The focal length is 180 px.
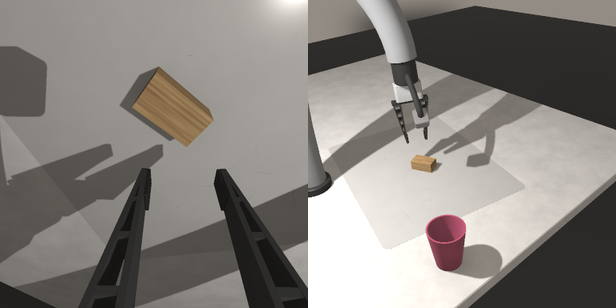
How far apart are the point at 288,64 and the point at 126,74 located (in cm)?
13.3

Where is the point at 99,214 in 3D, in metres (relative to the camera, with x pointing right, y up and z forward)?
(-0.077, -0.088, 0.271)

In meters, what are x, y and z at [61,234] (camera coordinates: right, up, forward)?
(-0.150, -0.131, 0.310)

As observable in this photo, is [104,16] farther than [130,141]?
No

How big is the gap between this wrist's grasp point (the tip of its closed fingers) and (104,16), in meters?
0.130

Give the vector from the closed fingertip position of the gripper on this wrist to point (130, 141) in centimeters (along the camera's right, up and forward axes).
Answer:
(-4.5, 2.8, 7.4)

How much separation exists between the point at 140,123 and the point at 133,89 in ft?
0.110

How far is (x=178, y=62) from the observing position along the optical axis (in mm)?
148

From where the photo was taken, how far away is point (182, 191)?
22.9 cm

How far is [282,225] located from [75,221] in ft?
0.993

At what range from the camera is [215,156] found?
0.196 meters

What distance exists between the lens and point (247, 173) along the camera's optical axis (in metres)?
0.203

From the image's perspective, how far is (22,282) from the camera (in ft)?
1.432

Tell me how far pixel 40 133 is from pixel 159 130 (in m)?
0.126

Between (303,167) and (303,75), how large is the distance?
0.102 m

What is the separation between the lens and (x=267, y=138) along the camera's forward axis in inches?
6.96

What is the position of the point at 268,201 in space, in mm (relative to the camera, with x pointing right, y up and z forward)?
(147, -60, 225)

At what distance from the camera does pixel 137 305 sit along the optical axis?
467mm

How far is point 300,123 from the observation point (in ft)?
0.540

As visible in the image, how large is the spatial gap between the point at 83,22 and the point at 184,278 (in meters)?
0.429

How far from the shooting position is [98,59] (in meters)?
0.154
